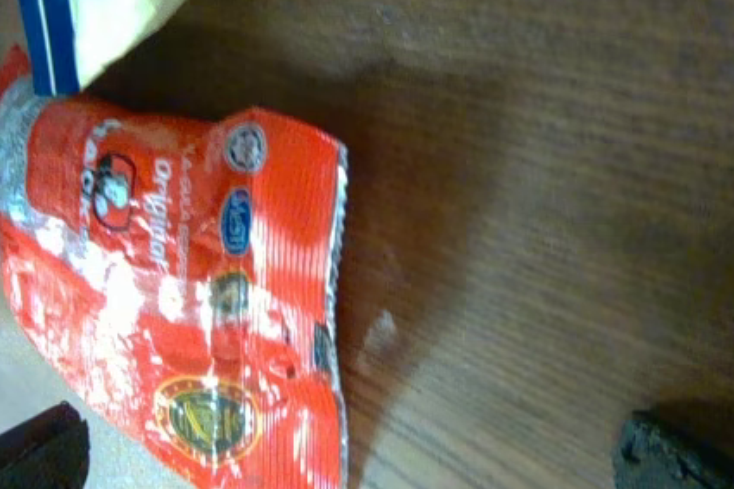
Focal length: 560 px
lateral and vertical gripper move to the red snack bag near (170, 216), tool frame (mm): 40 left; 23 up
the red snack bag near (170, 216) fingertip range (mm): 62
